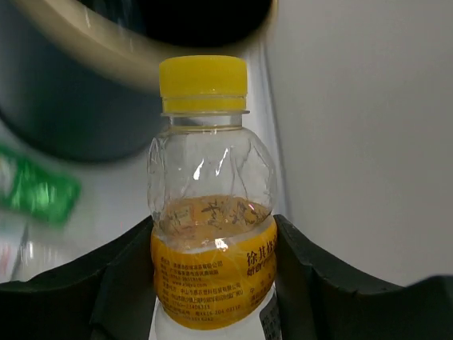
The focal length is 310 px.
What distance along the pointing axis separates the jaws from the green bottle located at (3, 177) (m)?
0.120
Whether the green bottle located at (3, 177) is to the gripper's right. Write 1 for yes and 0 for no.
0
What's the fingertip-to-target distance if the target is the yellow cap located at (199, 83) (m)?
0.071
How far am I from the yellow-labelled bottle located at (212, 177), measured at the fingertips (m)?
0.048
